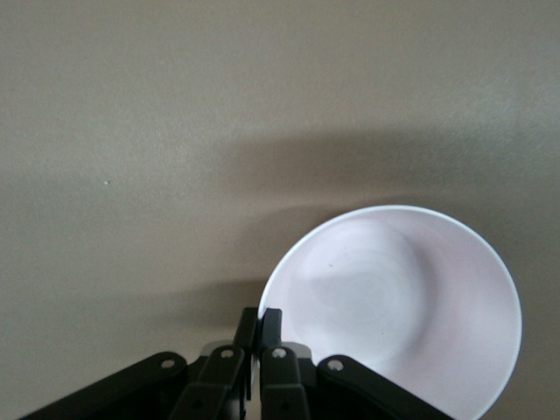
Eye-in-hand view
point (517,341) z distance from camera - 14.4 centimeters
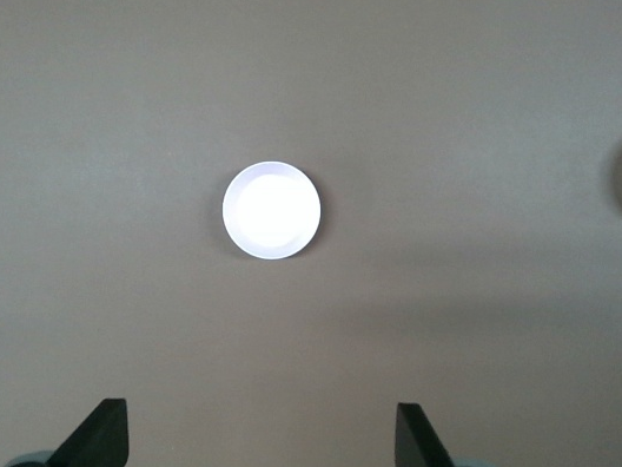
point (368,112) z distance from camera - 60.1 centimeters
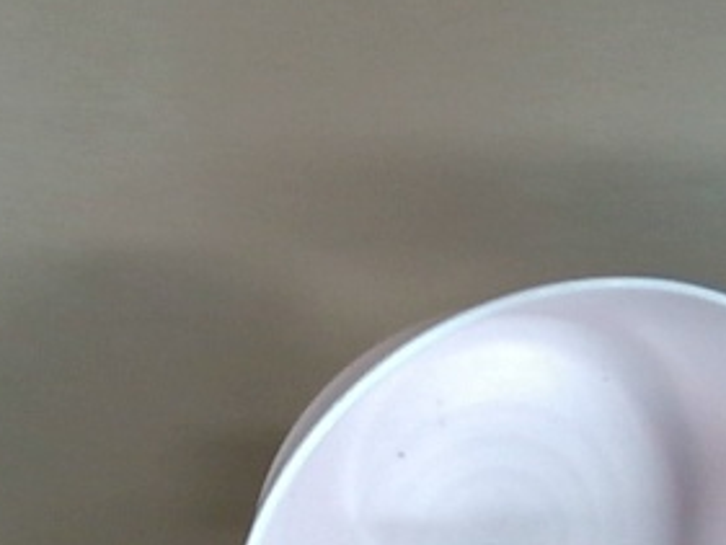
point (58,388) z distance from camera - 27.2 centimeters
